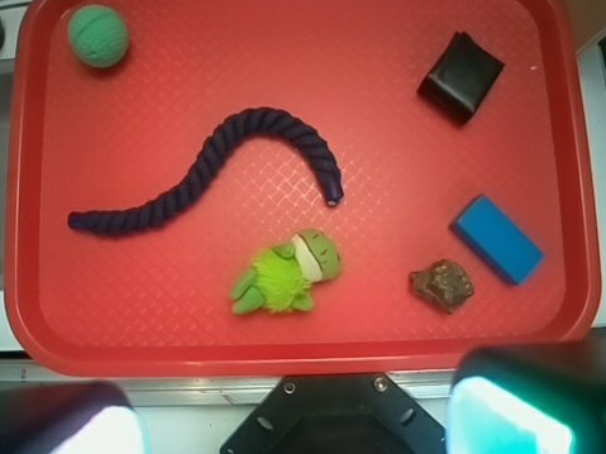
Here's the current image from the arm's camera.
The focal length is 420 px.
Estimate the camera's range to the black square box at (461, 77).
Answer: 11.2 inches.
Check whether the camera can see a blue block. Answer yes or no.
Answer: Yes.
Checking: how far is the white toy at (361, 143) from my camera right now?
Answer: No white toy in this image.
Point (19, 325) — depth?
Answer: 10.3 inches.
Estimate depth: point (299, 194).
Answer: 11.5 inches.
